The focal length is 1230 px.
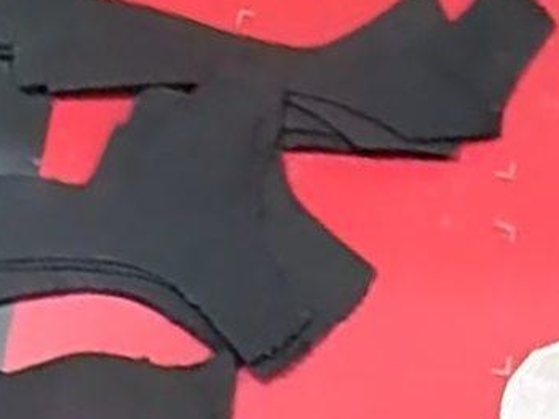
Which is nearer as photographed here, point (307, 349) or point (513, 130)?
point (307, 349)

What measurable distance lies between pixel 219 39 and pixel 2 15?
0.08 metres

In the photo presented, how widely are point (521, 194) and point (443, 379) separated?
75mm

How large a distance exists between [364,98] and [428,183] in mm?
37

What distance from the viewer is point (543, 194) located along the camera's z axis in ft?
1.41

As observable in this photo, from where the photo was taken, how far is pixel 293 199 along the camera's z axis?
1.345 ft

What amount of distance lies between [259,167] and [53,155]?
2.71 inches

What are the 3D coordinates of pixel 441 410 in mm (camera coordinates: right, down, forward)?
(51, 63, 389)

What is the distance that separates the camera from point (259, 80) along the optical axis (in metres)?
0.43

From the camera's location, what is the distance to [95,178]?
40.2 cm

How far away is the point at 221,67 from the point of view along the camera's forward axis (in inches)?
16.81

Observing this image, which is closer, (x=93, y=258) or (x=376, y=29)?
(x=93, y=258)

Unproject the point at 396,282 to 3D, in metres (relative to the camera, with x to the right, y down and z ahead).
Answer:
(0.038, 0.024, 0.404)

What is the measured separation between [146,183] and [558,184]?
0.464ft

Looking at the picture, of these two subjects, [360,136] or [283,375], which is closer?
[283,375]

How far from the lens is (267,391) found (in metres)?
0.38

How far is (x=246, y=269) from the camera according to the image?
395mm

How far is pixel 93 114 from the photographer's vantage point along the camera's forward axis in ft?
1.36

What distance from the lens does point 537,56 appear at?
1.485 ft

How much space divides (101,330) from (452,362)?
0.11 metres

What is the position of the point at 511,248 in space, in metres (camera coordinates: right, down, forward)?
(0.077, 0.013, 0.418)
